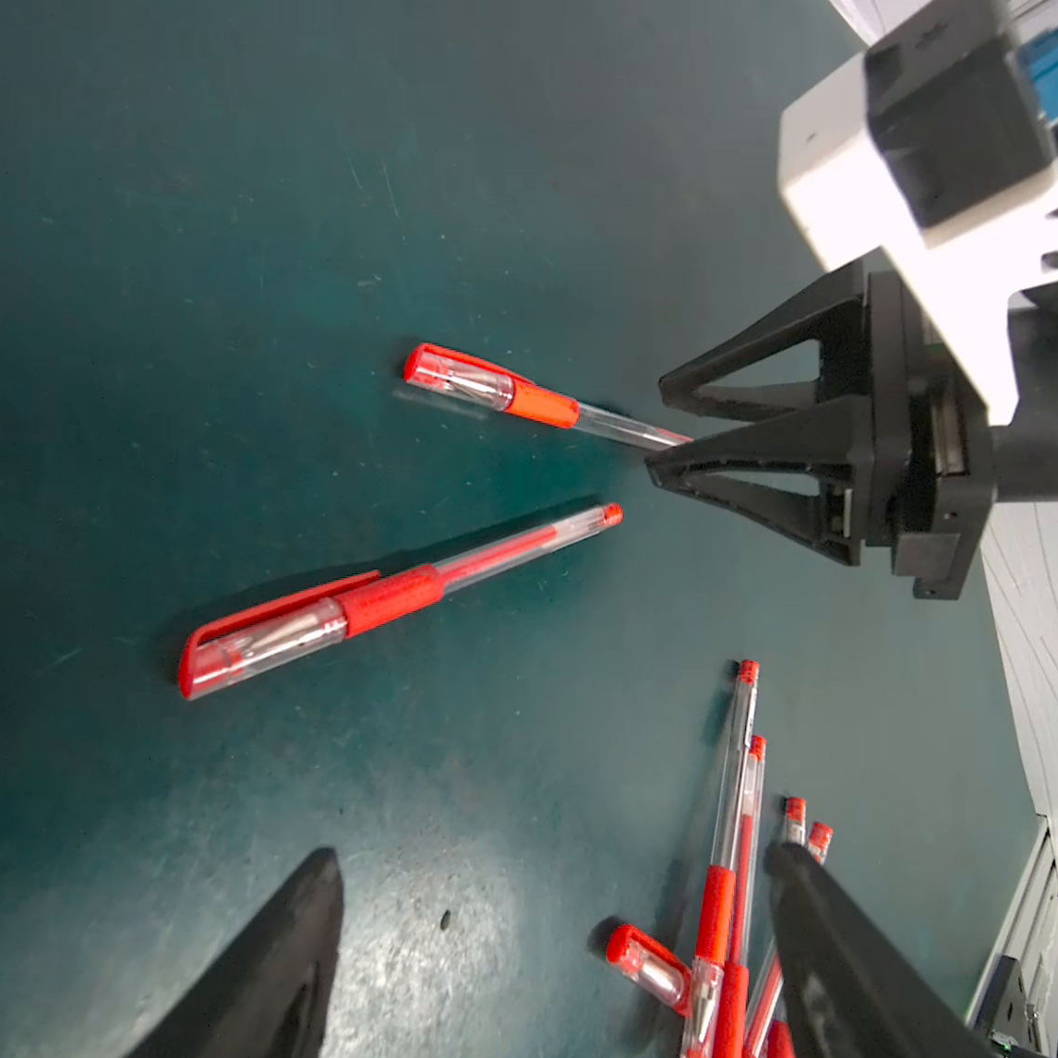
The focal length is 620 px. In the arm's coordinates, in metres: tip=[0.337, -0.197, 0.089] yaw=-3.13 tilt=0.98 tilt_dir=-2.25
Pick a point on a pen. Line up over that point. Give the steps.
Pen: at (308, 620)
Going straight down, the gripper lands at: (329, 812)
Gap right in the picture ≈ -0.012 m
Gap up in the picture ≈ 0.043 m
Picture right, in the arm's axes = (cos(yaw), sin(yaw)) = (cos(-3.13), sin(-3.13)) = (-1.000, -0.012)
Picture up, in the arm's axes = (-sin(yaw), cos(yaw)) = (0.012, -1.000)
Move = gap right × picture right + gap up × picture up = -0.012 × (-1.000, -0.012) + 0.043 × (0.012, -1.000) = (0.013, -0.043) m
Goal = tip + move = (0.337, -0.197) + (0.013, -0.043) = (0.350, -0.240) m
Length of the move = √(0.013² + (-0.043)²) = 0.045 m
Lined up to begin with (within 0.02 m)? 0.045 ≥ 0.02, so no
